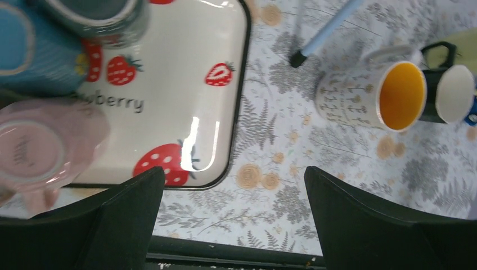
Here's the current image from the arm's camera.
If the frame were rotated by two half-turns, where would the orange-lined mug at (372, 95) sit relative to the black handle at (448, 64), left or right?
left
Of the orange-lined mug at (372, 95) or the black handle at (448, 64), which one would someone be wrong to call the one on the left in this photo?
the black handle
